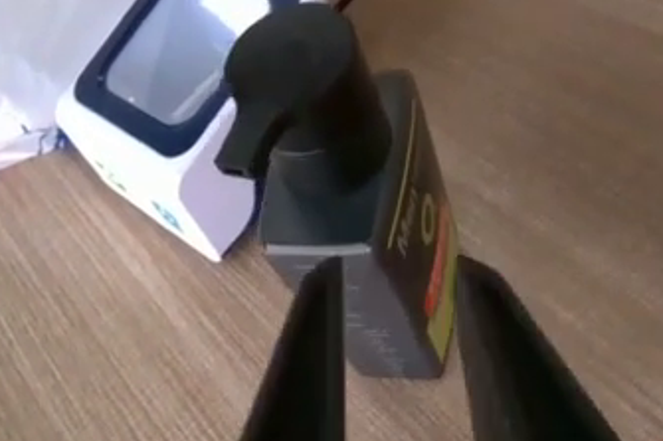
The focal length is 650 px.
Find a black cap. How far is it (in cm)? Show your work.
Pixel: (313, 123)
Opposite edges: (300, 189), (316, 4)
Size in pixels = √((316 - 300)² + (189 - 4)²) = 186 px
Actual size ≈ 4.2 cm
Distance = focal length · actual size / size in pixels = 650 · 4.2 / 186 = 14.7 cm
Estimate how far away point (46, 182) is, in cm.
35.9
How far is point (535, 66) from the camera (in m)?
0.297
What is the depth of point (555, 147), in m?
0.276
